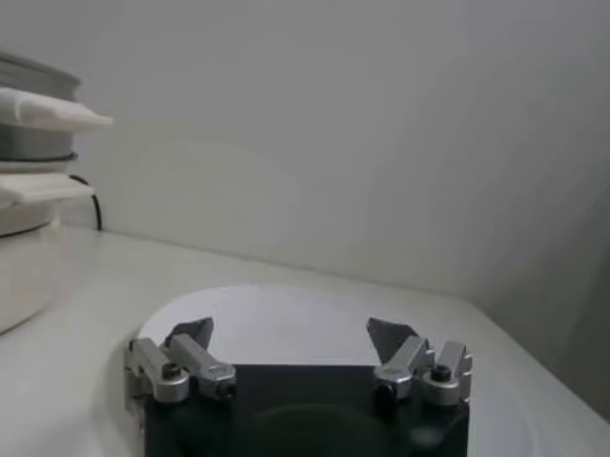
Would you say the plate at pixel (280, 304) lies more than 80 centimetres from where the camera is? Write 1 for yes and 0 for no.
0
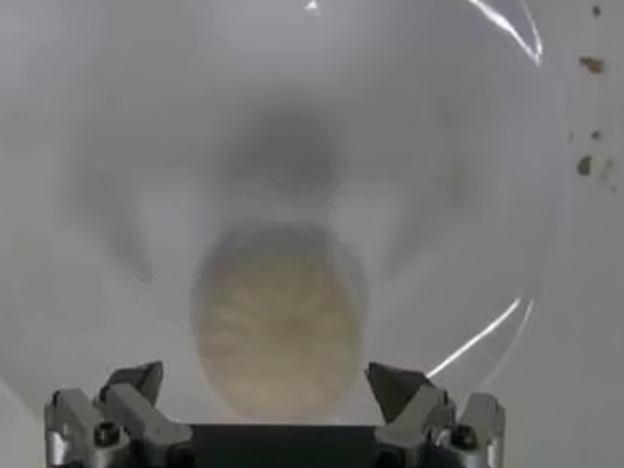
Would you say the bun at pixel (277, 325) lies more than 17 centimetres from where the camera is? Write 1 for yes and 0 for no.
1
